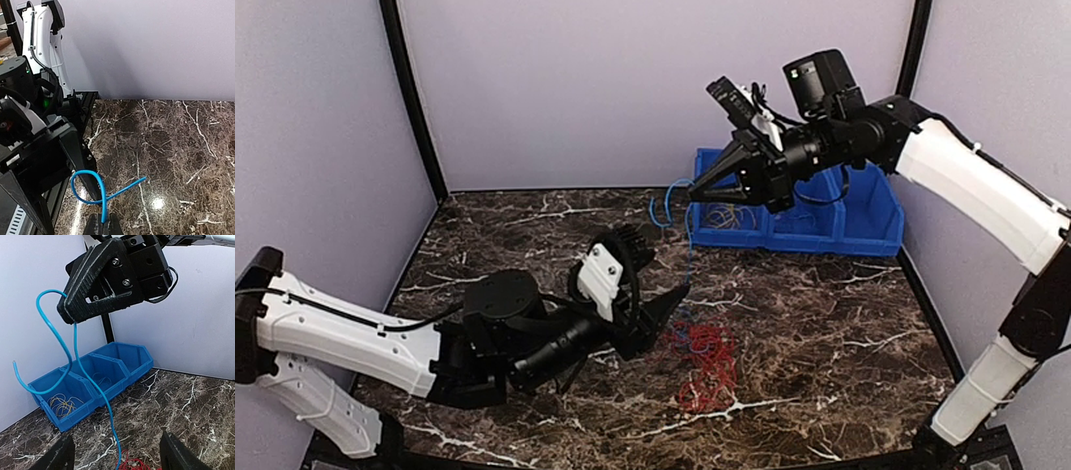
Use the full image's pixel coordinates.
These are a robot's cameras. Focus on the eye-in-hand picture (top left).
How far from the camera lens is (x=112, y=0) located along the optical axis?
57.1 cm

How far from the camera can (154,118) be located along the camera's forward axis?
0.673 meters

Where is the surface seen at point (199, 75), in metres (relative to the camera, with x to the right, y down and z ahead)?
(0.327, -0.165, 0.719)

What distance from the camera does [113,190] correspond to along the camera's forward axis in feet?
1.580

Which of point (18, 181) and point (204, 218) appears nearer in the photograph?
point (18, 181)

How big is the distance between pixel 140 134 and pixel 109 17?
0.408 m

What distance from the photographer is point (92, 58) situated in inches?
28.45

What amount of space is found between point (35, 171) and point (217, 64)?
0.729m

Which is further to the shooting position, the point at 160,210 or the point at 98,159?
the point at 98,159

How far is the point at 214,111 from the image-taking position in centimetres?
68.1

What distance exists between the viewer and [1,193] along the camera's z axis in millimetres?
474

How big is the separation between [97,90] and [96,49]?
0.183m

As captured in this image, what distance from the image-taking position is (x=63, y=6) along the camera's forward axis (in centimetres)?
58.9

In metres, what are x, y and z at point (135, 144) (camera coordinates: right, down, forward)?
(0.055, 0.081, 0.596)

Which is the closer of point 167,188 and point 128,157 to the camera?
point 167,188

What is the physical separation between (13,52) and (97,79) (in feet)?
3.186

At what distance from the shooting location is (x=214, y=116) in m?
0.657
